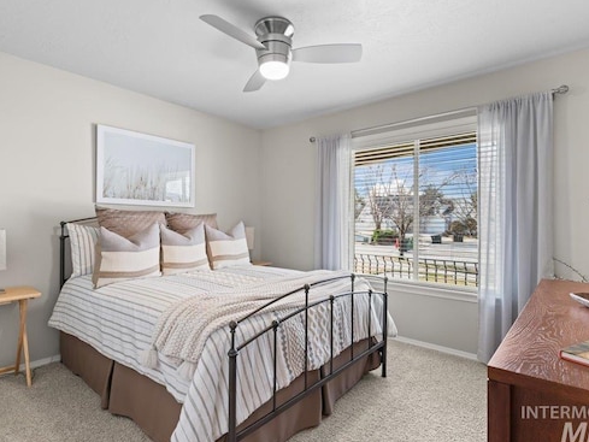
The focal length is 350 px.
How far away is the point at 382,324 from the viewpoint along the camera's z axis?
291 cm

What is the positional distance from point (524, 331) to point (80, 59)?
11.7 feet

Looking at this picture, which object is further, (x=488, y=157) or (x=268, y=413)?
(x=488, y=157)

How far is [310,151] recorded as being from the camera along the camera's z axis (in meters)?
4.48

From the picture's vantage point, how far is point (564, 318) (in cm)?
139

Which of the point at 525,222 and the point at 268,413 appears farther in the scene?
the point at 525,222

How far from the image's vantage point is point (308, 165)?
4.49 metres

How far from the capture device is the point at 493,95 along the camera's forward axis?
10.4ft

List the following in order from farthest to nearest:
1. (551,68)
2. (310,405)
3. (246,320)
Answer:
1. (551,68)
2. (310,405)
3. (246,320)

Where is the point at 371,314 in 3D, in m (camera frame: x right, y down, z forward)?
(0.61, 0.75, 2.77)

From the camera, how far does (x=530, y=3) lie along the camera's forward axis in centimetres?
220

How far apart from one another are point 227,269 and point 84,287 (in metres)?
1.24

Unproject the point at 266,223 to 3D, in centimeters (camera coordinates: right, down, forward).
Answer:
(-41, 4, 499)

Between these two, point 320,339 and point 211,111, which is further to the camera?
point 211,111

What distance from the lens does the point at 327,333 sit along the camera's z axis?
225 cm

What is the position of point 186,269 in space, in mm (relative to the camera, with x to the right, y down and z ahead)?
(-994, 441, 3137)

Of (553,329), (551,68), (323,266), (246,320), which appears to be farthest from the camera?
(323,266)

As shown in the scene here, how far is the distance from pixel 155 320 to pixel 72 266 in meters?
1.59

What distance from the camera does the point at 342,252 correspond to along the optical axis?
4.13 meters

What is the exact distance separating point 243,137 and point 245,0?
278 cm

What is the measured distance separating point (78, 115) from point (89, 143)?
0.27 metres

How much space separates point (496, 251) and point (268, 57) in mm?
2487

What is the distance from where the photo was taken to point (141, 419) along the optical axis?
2.00m
